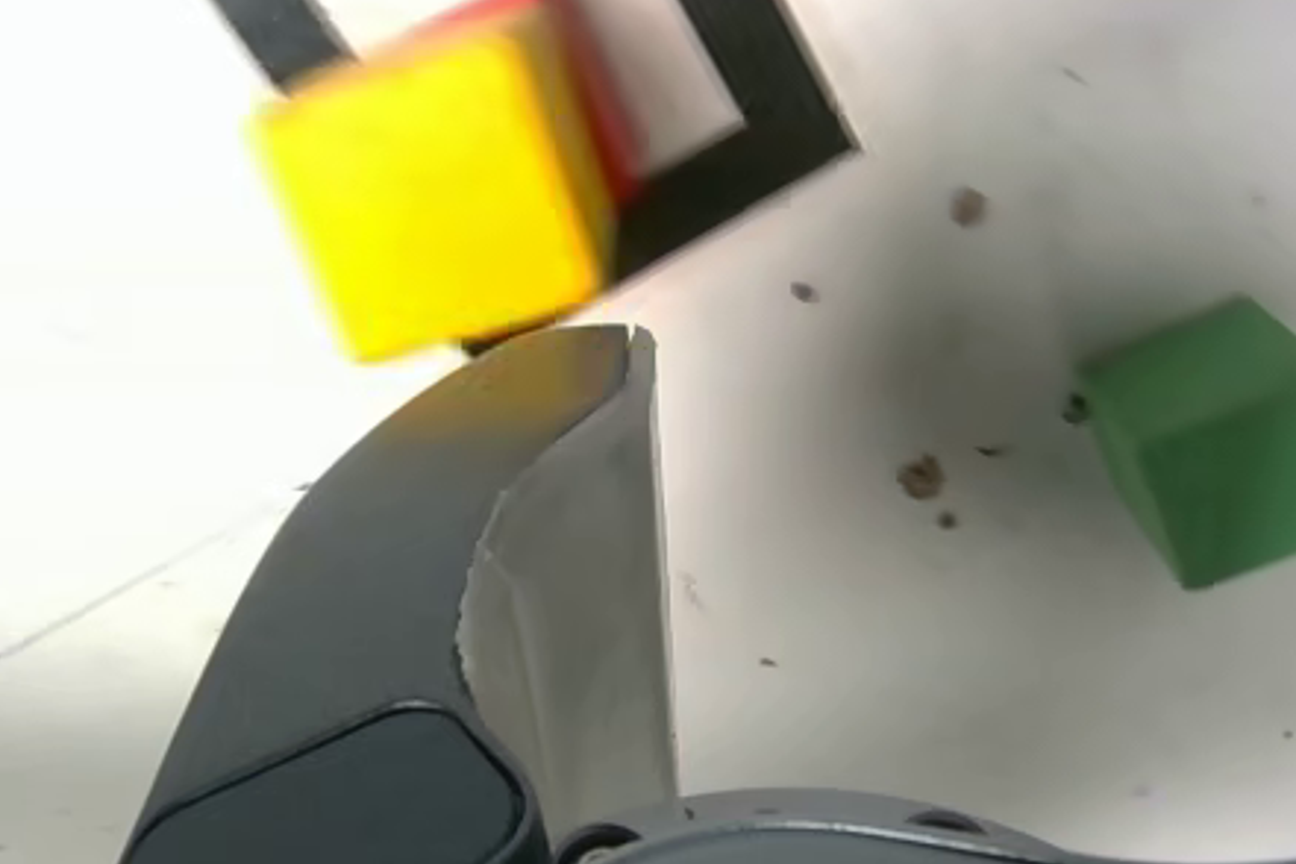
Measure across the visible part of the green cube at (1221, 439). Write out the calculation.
Physical size ≈ 5.6 cm
Opposite edges: (1174, 324), (1273, 564)
Size in the image = √((1273 − 1174)² + (564 − 324)²) = 260 px
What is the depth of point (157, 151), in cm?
24.2
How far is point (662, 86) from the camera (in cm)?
23.4
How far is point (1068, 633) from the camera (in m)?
0.294
